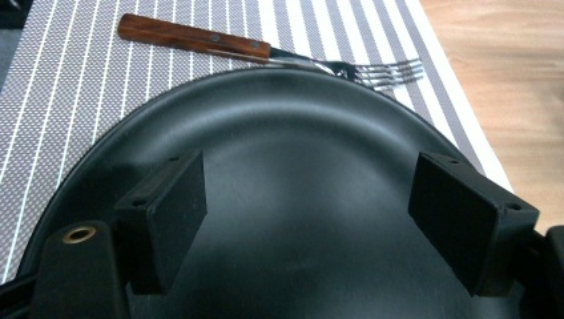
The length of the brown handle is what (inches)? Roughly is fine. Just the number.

4

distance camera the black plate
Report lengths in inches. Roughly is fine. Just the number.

6

